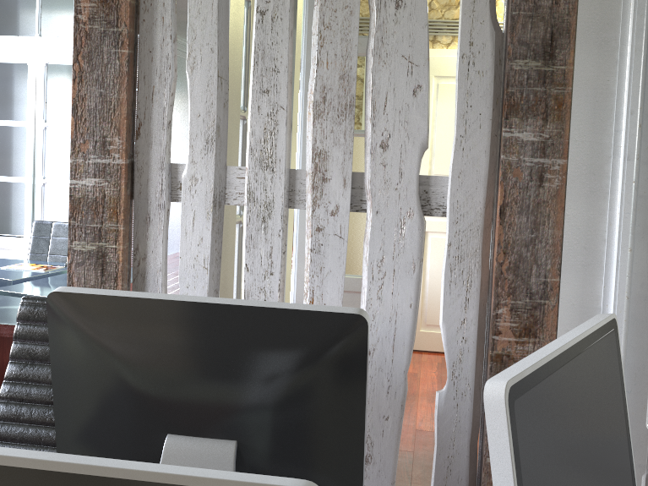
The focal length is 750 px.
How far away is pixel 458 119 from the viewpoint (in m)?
2.13

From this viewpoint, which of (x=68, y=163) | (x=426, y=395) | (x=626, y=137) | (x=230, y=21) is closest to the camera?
(x=626, y=137)

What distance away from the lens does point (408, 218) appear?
218 cm

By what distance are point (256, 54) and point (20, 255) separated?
429 centimetres

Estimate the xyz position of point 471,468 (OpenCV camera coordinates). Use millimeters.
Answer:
(432, 660, 2230)

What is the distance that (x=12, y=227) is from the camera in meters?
6.20

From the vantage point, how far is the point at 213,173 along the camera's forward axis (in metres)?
2.25

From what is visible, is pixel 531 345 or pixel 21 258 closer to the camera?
pixel 531 345

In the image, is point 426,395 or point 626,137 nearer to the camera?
point 626,137

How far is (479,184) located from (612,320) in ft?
3.51

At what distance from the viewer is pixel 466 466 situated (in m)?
2.23

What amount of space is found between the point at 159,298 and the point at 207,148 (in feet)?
3.97

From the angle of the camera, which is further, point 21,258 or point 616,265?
point 21,258

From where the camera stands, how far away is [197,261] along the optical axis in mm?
2287

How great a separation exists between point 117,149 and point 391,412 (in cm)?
114

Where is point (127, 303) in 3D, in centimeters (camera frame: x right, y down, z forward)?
(-29, 9, 110)

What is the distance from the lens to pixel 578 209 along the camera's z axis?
206 centimetres

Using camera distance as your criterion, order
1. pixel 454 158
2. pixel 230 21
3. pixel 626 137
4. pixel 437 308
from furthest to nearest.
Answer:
pixel 437 308 > pixel 230 21 > pixel 454 158 > pixel 626 137

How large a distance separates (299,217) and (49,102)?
109 inches

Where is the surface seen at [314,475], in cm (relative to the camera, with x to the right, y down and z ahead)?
(-1, 34, 112)

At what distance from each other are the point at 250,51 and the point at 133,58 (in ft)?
2.94

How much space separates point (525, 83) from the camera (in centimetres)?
205

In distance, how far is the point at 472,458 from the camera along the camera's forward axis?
2229 millimetres
